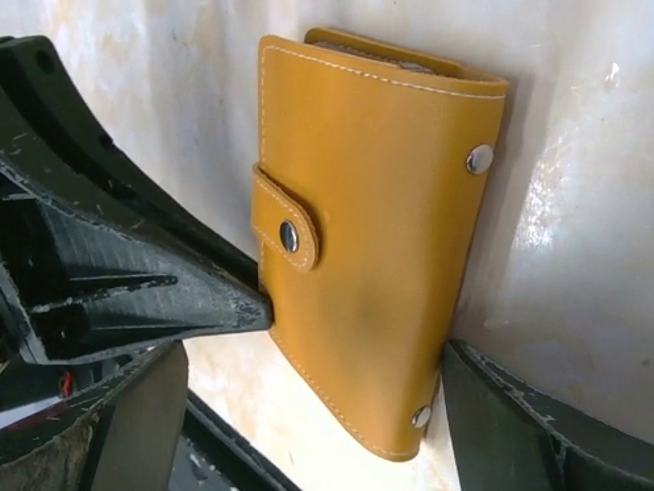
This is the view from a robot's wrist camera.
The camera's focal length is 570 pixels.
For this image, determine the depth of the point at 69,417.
around 9.0 cm
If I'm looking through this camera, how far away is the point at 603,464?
around 7.0 cm
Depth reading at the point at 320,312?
around 16.7 cm
